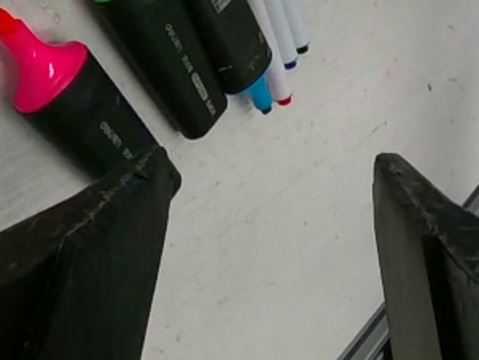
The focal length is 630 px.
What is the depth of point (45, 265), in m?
0.081
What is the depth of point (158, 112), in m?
0.235
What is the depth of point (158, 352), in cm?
26.8
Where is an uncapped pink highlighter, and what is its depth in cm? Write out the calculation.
Pixel: (62, 94)
Endpoints: (25, 115), (96, 60)
Size in the image = sqrt((96 - 25)^2 + (115 - 60)^2) = 90 px
True size: about 2.6 cm
Distance from the camera = focal length * true size / size in the image = 630 * 2.6 / 90 = 18.2 cm
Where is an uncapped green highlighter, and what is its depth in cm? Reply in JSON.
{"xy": [142, 34], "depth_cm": 20.0}
